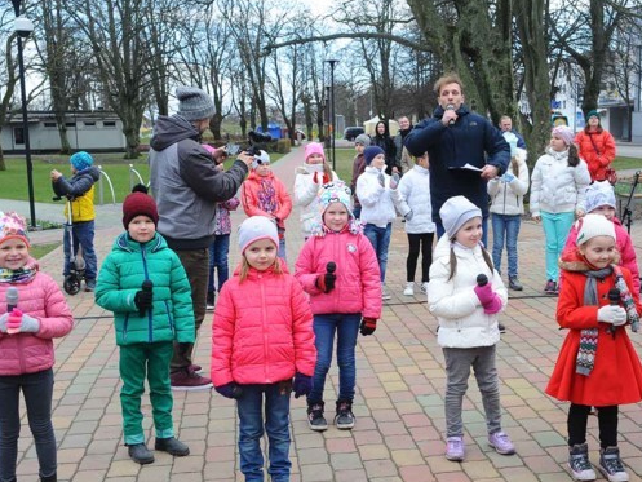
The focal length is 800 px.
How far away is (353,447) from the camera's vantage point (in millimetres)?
4793

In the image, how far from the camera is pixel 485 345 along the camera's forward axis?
14.5ft

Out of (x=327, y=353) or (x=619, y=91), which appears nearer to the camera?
(x=327, y=353)

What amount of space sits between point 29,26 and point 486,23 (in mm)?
9324

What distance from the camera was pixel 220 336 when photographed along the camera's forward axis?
398cm

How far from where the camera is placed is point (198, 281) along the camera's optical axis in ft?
19.7

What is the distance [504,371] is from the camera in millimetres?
6118

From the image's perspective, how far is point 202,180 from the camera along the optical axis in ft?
18.5

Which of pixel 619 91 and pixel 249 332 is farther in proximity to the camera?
pixel 619 91

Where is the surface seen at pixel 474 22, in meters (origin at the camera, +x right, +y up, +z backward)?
(3.14, 4.45, -16.28)

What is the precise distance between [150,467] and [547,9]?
2365 centimetres

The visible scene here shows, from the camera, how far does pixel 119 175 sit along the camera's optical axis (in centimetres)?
3614

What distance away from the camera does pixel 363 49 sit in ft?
165

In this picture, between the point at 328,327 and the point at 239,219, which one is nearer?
the point at 328,327

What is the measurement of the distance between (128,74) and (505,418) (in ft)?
148

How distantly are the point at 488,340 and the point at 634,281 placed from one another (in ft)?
2.85

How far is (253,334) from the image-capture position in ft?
13.0

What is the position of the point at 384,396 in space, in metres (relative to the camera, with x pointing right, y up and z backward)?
(0.45, -1.11, -5.70)

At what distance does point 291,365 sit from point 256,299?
0.37 m

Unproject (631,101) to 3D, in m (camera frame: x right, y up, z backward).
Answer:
(20.37, 9.18, -51.72)

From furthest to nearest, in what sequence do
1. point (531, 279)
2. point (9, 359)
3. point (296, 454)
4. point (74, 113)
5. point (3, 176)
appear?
point (74, 113), point (3, 176), point (531, 279), point (296, 454), point (9, 359)

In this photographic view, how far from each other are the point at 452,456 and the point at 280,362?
48.9 inches

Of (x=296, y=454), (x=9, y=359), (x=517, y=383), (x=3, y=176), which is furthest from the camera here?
(x=3, y=176)
